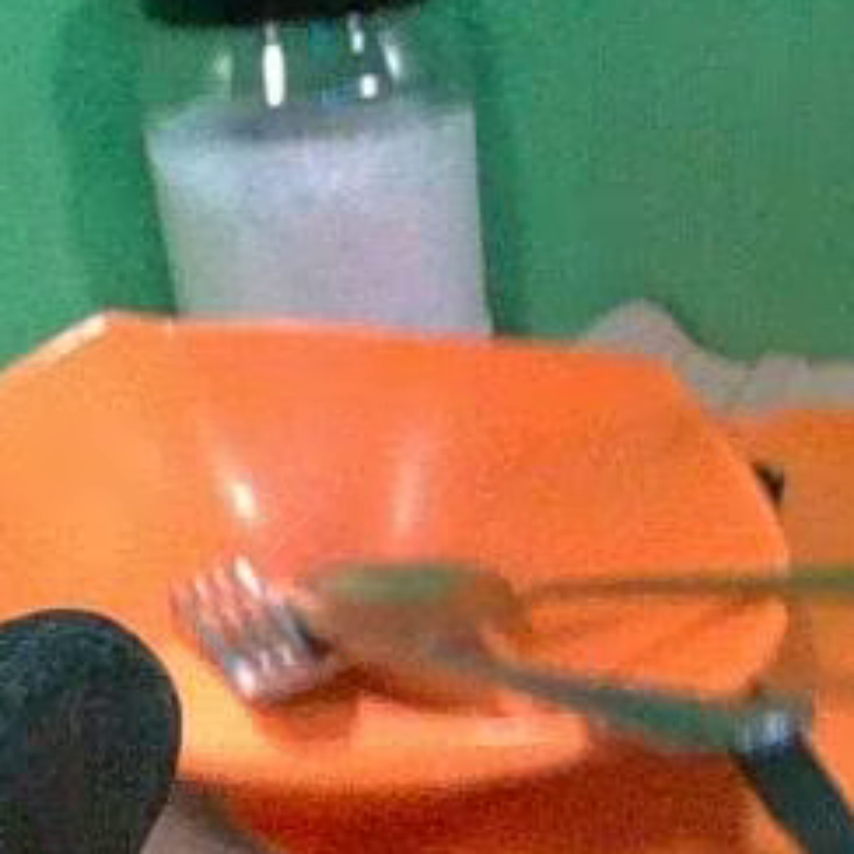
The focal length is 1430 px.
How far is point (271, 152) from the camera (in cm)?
41.9
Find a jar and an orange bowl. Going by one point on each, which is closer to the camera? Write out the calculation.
Jar: pixel (309, 120), depth ≈ 41.7 cm
Orange bowl: pixel (145, 453), depth ≈ 34.1 cm
Comparison: 34.1 < 41.7
Answer: orange bowl
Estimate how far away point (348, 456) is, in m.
0.363
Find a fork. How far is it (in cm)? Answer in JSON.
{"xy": [278, 645], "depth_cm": 32.4}
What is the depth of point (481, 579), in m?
0.338
